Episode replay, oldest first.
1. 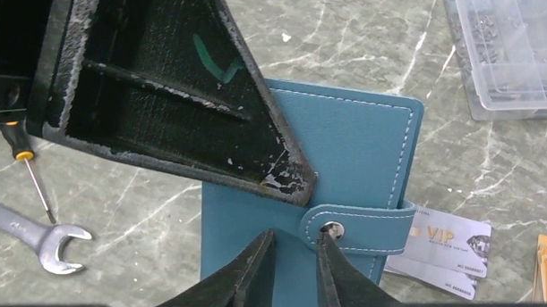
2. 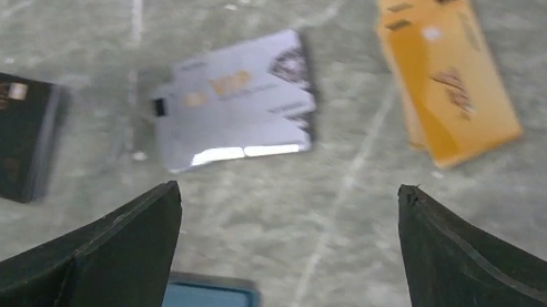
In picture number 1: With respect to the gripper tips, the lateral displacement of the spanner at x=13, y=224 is 277 millimetres to the left.
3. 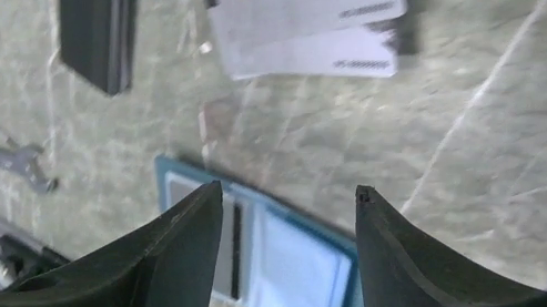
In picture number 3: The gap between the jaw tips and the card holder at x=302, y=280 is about 150 millimetres.
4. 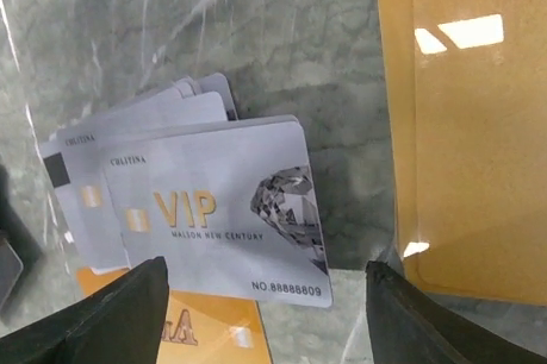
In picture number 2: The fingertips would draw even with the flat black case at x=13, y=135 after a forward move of 134 millimetres.
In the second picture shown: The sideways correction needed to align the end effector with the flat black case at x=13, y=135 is 200 millimetres to the left.
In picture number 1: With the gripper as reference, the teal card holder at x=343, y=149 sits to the right.
